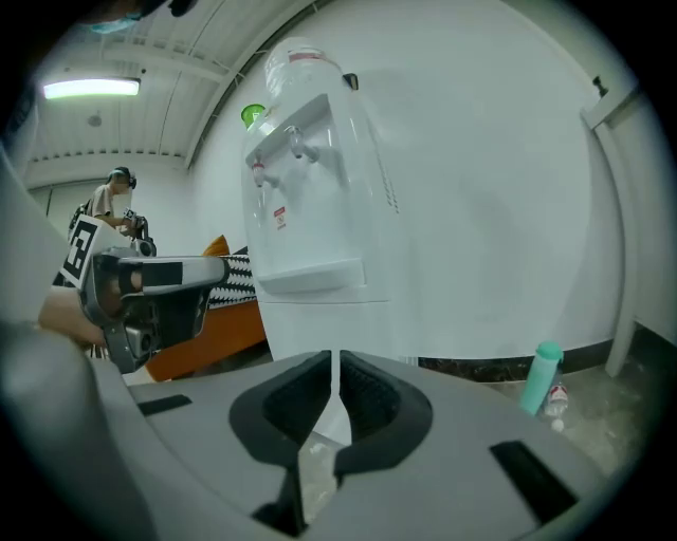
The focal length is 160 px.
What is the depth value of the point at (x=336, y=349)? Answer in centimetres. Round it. It's 25 cm away.
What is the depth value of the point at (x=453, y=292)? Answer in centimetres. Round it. It's 24 cm away.
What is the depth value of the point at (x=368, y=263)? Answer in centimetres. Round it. It's 20 cm away.
